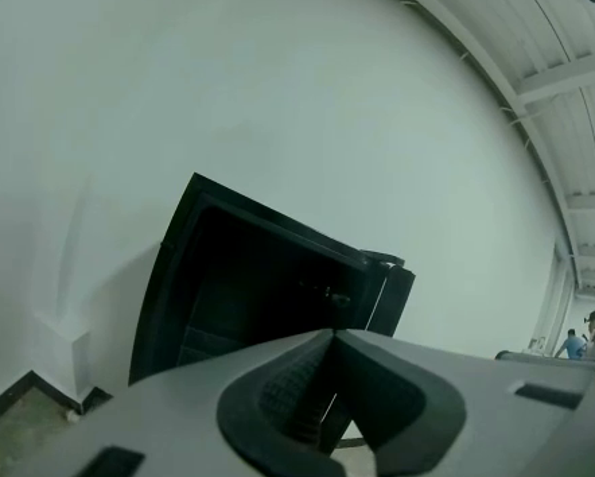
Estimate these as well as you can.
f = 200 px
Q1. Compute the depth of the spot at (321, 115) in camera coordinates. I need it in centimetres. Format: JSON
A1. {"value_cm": 71.6}

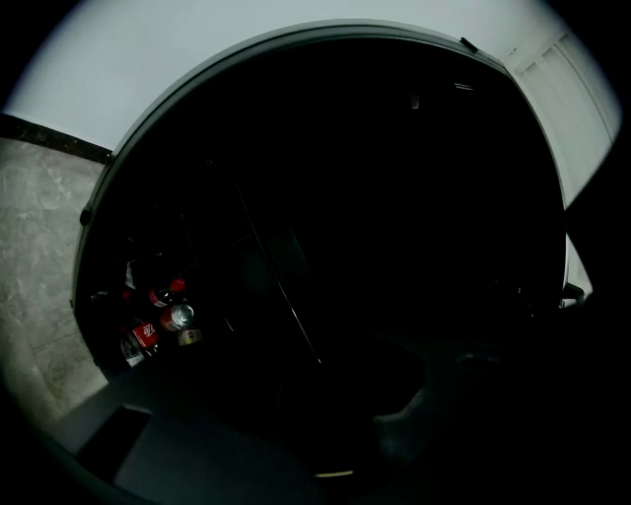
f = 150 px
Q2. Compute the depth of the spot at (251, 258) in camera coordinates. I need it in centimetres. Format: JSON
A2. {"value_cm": 35.4}

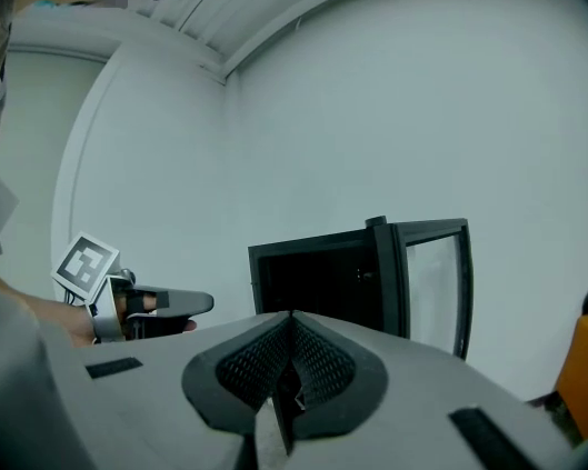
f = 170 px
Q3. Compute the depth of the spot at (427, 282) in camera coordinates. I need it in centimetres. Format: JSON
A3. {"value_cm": 47.2}

